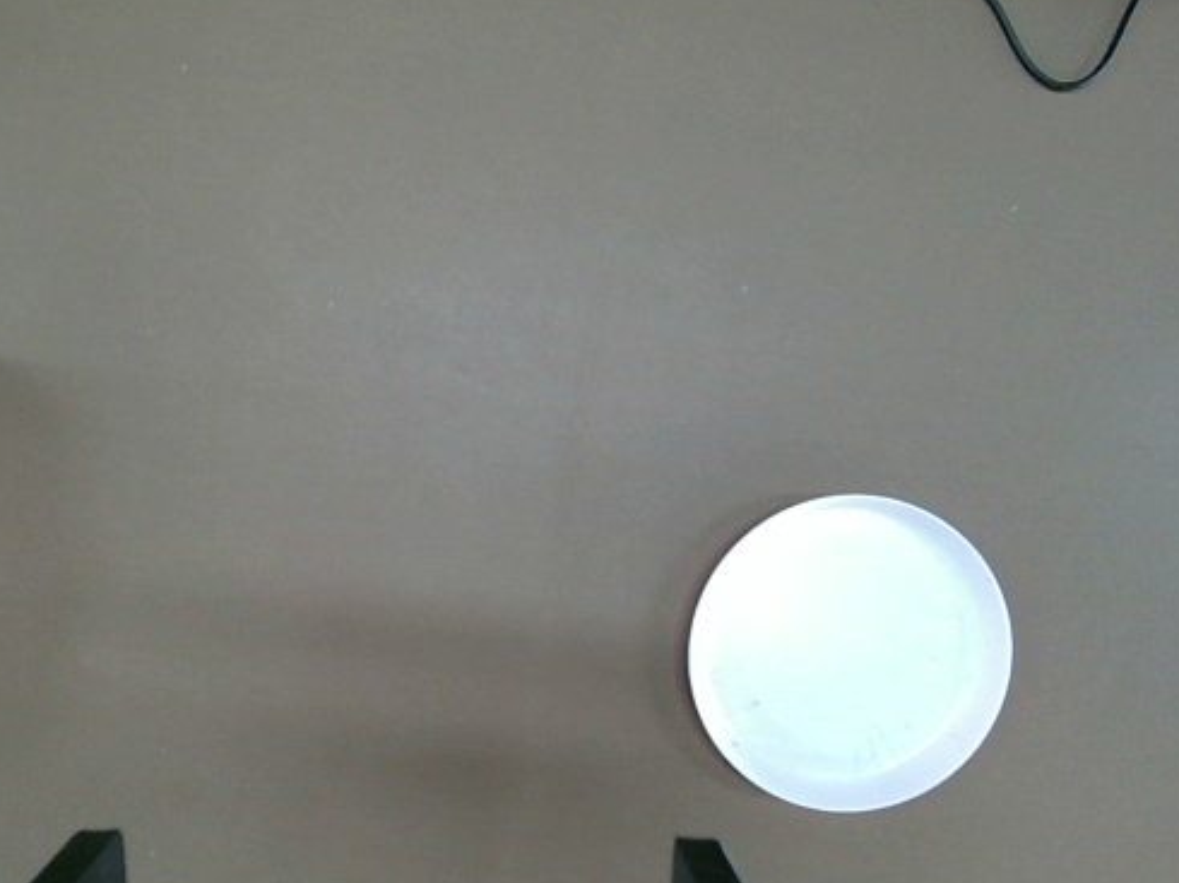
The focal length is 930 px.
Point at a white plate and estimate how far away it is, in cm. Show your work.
Position in the image: (850, 655)
Endpoints: (689, 654), (1011, 654)
Apparent span = 1011 - 689 = 322 px
Physical span ~ 18.8 cm
Distance from the camera = focal length * physical span / apparent span = 930 * 18.8 / 322 = 54.3 cm
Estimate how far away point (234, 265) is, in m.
0.543
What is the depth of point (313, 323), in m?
0.544
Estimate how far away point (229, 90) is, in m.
0.535
